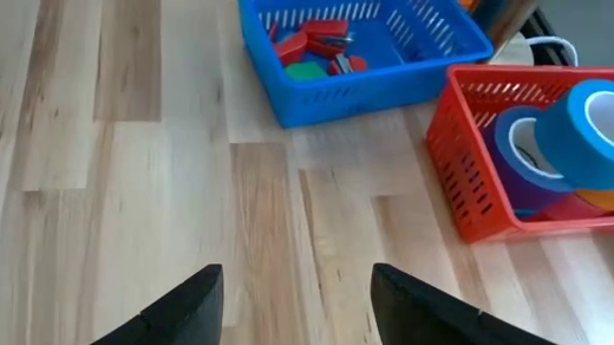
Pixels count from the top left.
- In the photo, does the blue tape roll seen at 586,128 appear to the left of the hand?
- No
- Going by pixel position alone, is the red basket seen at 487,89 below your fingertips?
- No.
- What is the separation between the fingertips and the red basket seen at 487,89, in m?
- I estimate 0.227m.
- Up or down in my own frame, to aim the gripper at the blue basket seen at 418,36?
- The gripper should go up.
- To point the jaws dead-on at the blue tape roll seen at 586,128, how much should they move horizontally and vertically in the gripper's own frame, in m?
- Shift 0.161m to the right and 0.027m up.
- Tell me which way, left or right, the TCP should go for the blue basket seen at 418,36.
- I'm going with right.
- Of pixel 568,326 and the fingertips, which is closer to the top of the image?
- The fingertips are nearer the top of the image than pixel 568,326.
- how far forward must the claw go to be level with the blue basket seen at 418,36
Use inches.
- 9.2in along the approach axis.
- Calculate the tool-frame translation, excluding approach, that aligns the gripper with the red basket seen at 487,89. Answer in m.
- Go 0.138m to the right and 0.044m up.
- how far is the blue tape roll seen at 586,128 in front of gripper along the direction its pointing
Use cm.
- Approx. 11.2cm.
